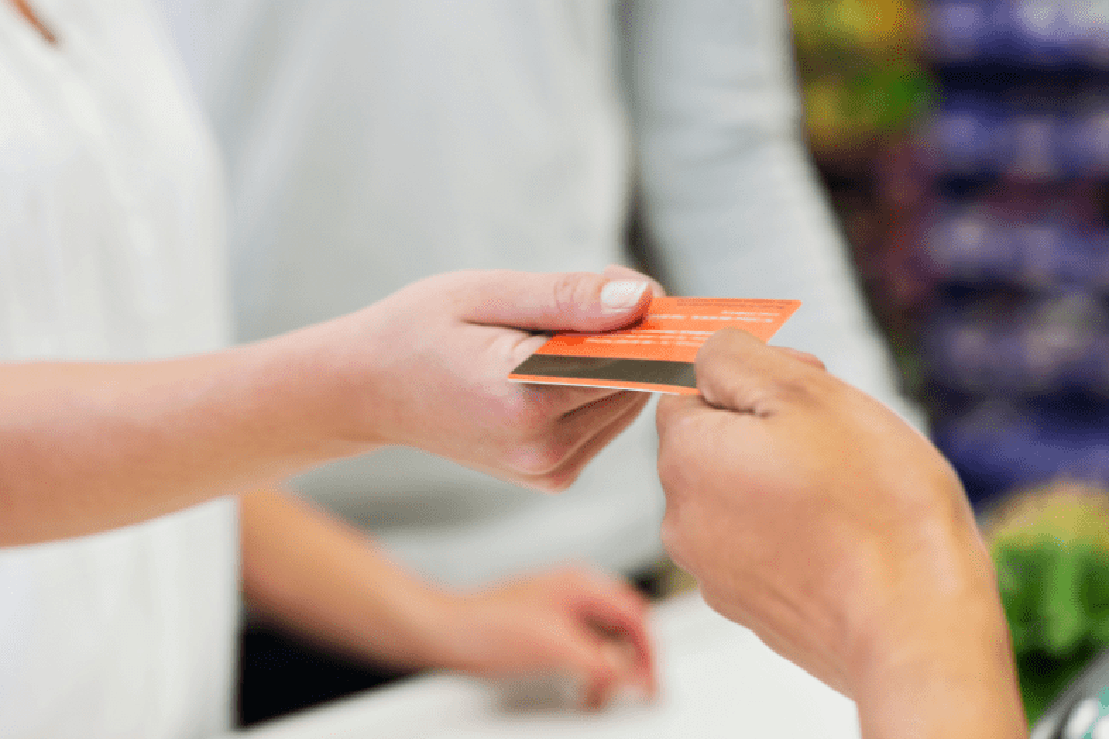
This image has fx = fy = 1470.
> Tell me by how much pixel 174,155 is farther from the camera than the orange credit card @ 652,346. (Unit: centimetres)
The range offset of pixel 174,155 beyond the orange credit card @ 652,346 is 16.2 centimetres.
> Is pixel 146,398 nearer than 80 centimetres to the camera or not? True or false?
True
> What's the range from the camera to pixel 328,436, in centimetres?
Pixel 328,436 is at a depth of 45.9 centimetres.
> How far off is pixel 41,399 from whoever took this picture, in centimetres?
Along the camera's viewing axis, pixel 41,399 is 45.0 centimetres out.
